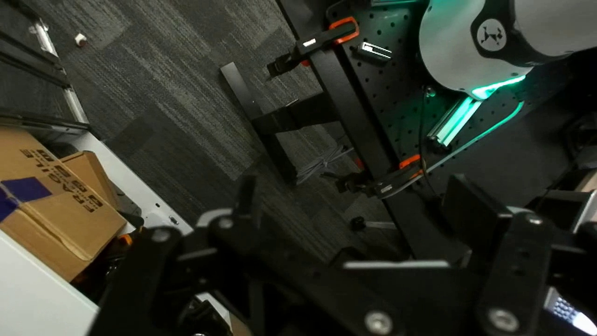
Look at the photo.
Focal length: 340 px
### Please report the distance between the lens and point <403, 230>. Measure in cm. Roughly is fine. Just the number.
59

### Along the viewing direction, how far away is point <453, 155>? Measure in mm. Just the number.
585

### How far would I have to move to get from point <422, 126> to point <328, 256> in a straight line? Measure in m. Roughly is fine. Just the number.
1.36

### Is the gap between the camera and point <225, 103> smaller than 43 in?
No.

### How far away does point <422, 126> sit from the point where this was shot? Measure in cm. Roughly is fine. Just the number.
56

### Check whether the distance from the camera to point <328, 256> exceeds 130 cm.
Yes.

